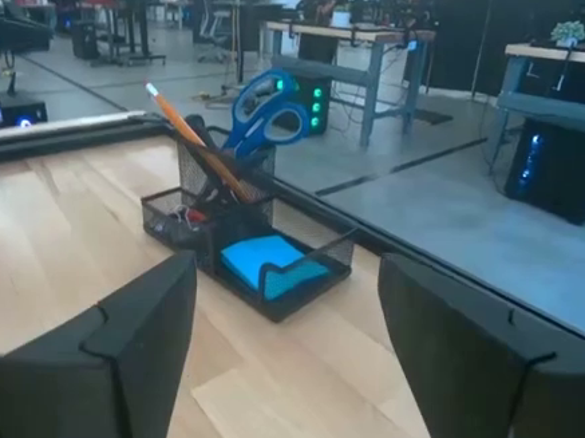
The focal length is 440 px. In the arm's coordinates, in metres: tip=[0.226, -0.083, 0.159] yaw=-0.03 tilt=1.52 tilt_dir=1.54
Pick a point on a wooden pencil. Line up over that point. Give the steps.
Wooden pencil: pixel (190, 134)
Where the gripper would land: below the image
Offset right in the image ≈ -0.074 m
Offset up in the image ≈ 0.356 m
Image right, in the arm's axes = (cos(yaw), sin(yaw)) = (cos(-0.03), sin(-0.03)) = (1.000, -0.030)
Image up, in the arm's axes = (-sin(yaw), cos(yaw)) = (0.030, 1.000)
Move = offset right * image right + offset up * image up = -0.074 * (1.000, -0.030) + 0.356 * (0.030, 1.000) = (-0.063, 0.358) m
Goal = tip + move = (0.226, -0.083) + (-0.063, 0.358) = (0.163, 0.275) m
Distance to move = sqrt((-0.063)^2 + 0.358^2) = 0.364 m
Lined up before the move (within 0.02 m)? 0.364 >= 0.02, so no
